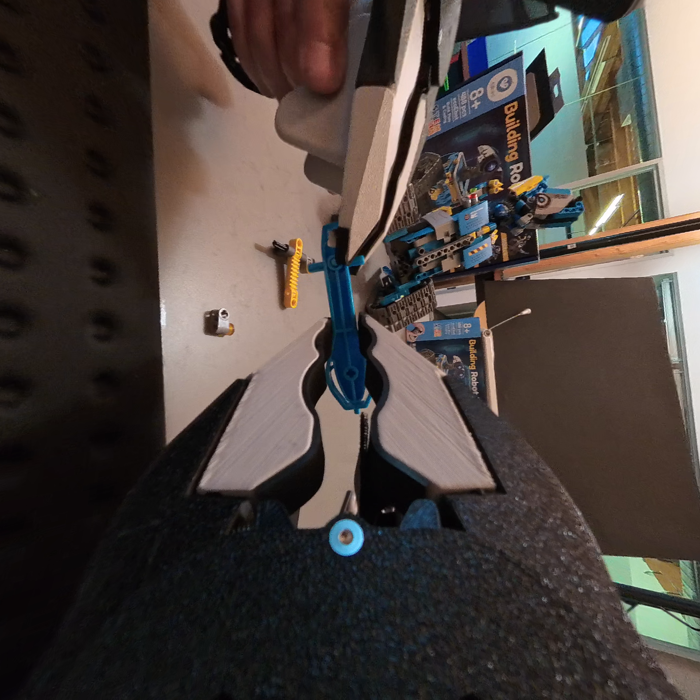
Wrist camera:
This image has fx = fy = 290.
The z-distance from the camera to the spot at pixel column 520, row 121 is 47.2cm.
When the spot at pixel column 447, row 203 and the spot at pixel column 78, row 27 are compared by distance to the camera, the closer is the spot at pixel column 78, row 27.
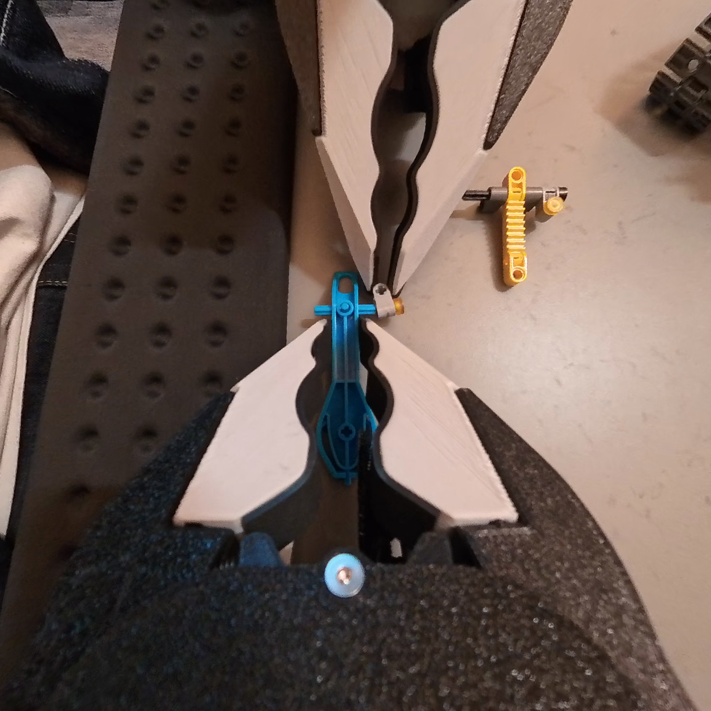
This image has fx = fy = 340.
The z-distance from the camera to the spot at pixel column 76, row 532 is 12.4cm.
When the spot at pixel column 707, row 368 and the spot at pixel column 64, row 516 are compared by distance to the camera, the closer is the spot at pixel column 64, row 516.
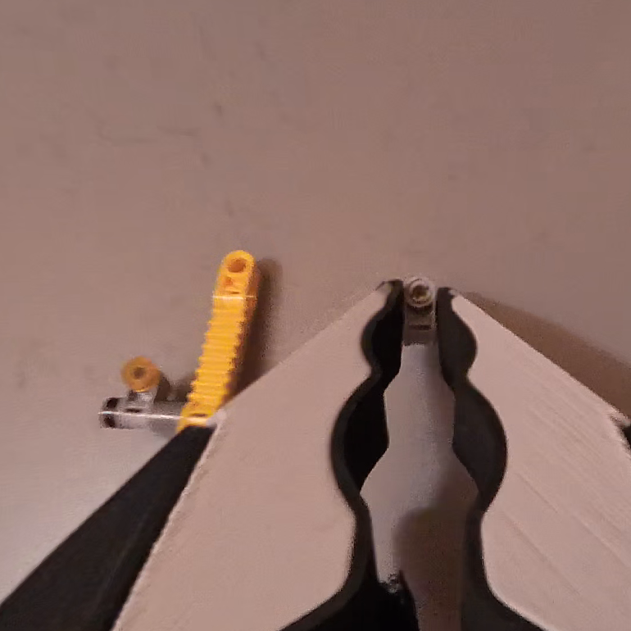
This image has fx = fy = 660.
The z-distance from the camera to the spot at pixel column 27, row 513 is 17.8cm.
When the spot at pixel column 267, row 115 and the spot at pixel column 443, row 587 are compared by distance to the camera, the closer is the spot at pixel column 443, row 587.
